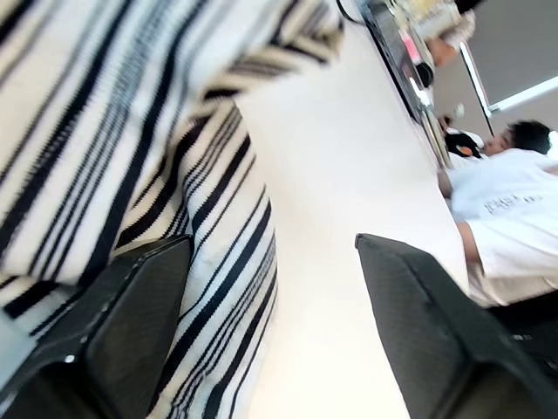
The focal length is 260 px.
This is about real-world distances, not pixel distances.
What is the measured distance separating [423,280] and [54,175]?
0.303 feet

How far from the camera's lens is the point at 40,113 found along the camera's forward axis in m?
0.06

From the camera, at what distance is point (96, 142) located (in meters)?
0.07

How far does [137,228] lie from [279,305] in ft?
0.22

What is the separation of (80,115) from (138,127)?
1.4 cm

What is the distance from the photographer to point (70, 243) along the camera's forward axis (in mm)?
68

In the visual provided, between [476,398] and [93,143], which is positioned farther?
[93,143]

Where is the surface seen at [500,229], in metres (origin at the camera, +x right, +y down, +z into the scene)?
(0.617, 0.011, 0.735)

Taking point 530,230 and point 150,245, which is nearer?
point 150,245

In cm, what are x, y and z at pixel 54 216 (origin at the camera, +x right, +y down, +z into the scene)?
(-5.5, -0.2, 6.6)

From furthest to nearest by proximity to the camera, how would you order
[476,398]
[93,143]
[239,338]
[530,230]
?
1. [530,230]
2. [239,338]
3. [93,143]
4. [476,398]

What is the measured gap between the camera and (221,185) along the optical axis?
0.341ft

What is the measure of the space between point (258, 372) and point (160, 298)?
0.05 m

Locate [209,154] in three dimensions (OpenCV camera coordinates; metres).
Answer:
(-0.026, -0.027, 0.100)

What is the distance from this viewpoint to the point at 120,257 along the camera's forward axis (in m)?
0.07

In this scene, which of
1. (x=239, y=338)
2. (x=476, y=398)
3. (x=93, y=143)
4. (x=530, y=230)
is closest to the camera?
(x=476, y=398)

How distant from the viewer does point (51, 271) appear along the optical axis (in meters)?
0.07

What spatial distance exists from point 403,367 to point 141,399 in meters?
0.07

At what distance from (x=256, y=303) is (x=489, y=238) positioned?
0.86m

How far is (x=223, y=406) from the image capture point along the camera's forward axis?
92 mm

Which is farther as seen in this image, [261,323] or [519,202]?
[519,202]

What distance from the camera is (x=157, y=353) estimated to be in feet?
0.24

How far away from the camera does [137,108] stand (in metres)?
0.08
